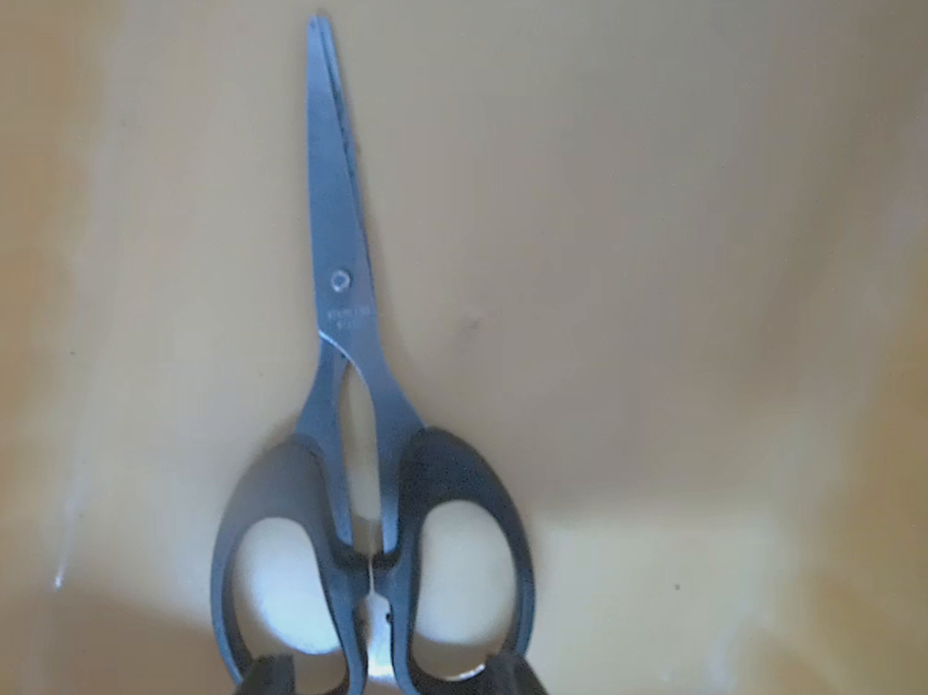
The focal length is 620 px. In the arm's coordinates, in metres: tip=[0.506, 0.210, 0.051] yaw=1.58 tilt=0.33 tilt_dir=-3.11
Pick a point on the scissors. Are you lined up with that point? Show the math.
Scissors: at (428, 466)
Spot straight below the gripper: (391, 584)
Offset right in the image ≈ 0.007 m
Offset up in the image ≈ 0.022 m
Image right, in the arm's axes = (cos(yaw), sin(yaw)) = (cos(1.58), sin(1.58)) = (-0.009, 1.000)
Image up, in the arm's axes = (-sin(yaw), cos(yaw)) = (-1.000, -0.009)
Move = offset right · image right + offset up · image up = 0.007 · (-0.009, 1.000) + 0.022 · (-1.000, -0.009) = (-0.022, 0.007) m
New position = tip + move = (0.506, 0.210) + (-0.022, 0.007) = (0.484, 0.217) m
Length of the move = √((-0.022)² + 0.007²) = 0.023 m
Lined up (within 0.02 m)? 0.023 ≥ 0.02, so no
